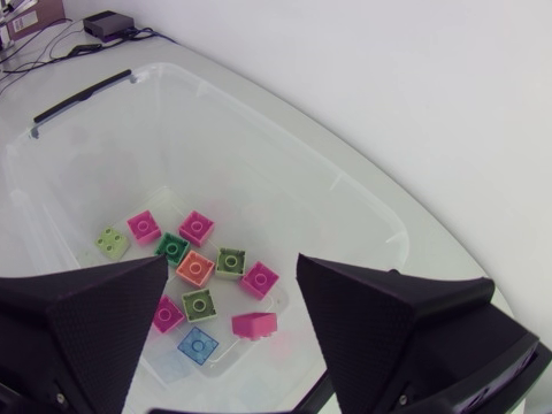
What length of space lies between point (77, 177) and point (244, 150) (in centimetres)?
17.4

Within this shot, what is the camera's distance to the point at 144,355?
22.3 cm

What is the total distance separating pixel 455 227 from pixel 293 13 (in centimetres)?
50.4

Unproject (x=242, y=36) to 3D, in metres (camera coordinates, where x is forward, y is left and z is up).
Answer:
(0.483, 0.062, 0.374)

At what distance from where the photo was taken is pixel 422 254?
38.4cm

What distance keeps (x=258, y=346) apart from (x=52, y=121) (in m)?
0.306

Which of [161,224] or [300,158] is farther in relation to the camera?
[161,224]

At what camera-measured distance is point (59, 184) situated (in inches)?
7.48

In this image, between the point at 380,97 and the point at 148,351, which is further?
the point at 380,97

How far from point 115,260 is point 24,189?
16.6 cm

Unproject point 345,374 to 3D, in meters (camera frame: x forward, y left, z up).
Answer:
(0.071, -0.025, -0.054)

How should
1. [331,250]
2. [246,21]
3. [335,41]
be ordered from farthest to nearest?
1. [246,21]
2. [335,41]
3. [331,250]

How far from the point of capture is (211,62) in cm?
56.3

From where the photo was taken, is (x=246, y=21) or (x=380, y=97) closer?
(x=380, y=97)

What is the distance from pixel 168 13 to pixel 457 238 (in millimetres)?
916

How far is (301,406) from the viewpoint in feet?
0.302

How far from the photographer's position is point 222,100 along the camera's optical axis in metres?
0.203

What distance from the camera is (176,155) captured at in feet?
0.931

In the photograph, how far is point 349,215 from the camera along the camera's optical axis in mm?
188

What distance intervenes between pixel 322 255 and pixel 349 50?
13.77 inches

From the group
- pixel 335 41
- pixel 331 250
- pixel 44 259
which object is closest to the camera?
pixel 44 259

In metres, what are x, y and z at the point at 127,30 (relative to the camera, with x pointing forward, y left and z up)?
(0.592, 0.453, 0.567)

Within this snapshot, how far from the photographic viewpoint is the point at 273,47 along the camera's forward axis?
0.462 meters
